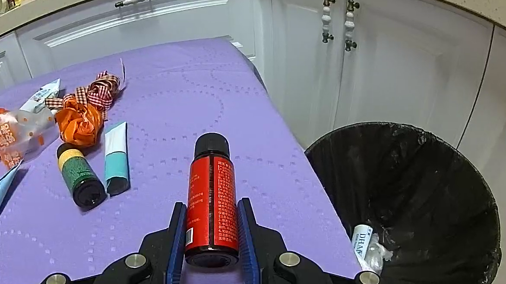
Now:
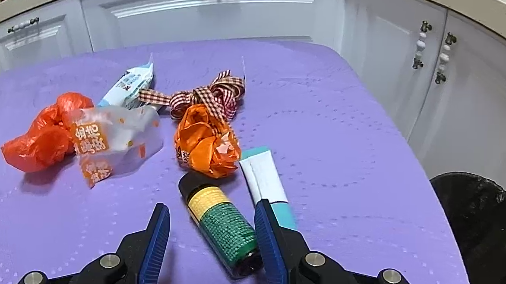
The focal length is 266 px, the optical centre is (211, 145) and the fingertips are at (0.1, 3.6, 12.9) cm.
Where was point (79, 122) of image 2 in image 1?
out of view
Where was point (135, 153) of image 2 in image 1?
[36, 142]
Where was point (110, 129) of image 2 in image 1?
[17, 126]
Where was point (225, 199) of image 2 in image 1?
[77, 155]
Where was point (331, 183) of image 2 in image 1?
[171, 137]
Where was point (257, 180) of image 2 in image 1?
[110, 143]
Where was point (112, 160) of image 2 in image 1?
[20, 149]
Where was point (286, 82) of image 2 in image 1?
[164, 73]
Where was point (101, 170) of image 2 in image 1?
[14, 157]
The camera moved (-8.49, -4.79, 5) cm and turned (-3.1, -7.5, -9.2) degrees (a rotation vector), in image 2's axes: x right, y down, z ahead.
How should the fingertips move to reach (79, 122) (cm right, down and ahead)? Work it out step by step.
Same point in image 1: out of view, so can't triangulate
Estimated depth ≈ 17.4 cm
Right of the camera ≈ -9.5 cm
Down from the camera ≈ -1.7 cm
From the fingertips = (right, down, depth) - fingertips = (-9.5, -1.7, 17.4) - (0.1, 3.6, 12.9) = (-9.6, -5.3, 4.5) cm
Between the fingers? no
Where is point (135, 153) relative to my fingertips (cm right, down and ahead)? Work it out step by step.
Same point in image 1: (36, 142)
Lens distortion: too large to triangulate
Estimated depth ≈ 19.6 cm
Right of the camera ≈ -5.8 cm
Down from the camera ≈ 0.6 cm
From the fingertips = (right, down, depth) - fingertips = (-5.8, 0.6, 19.6) - (0.1, 3.6, 12.9) = (-5.9, -3.0, 6.7) cm
Between the fingers? no
